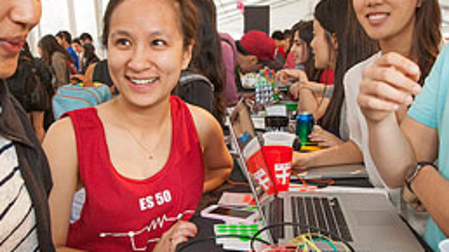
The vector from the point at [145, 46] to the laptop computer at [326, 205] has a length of 45.2cm.
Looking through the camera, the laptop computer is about 97.8cm away.
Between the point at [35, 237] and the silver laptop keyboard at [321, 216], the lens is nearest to the point at [35, 237].
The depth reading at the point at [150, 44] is 106.5cm.
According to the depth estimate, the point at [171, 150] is 111.6cm from the camera.
